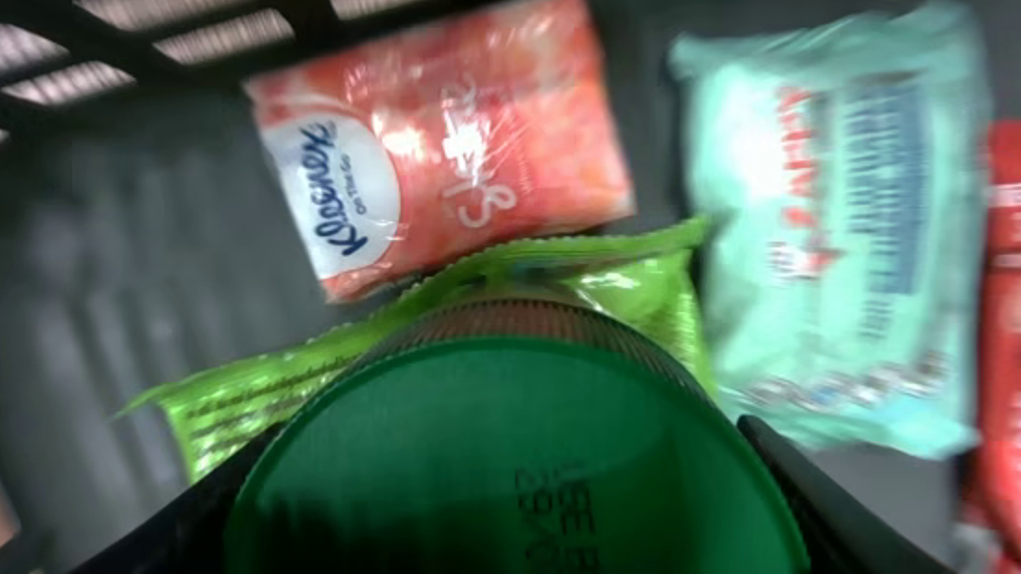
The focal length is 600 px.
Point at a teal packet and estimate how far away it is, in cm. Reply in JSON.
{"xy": [837, 120], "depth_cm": 13.6}
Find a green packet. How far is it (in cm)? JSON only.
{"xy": [615, 272], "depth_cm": 15.1}
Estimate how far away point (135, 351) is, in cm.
16.0
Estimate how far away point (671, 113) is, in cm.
16.1
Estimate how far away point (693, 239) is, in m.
0.151
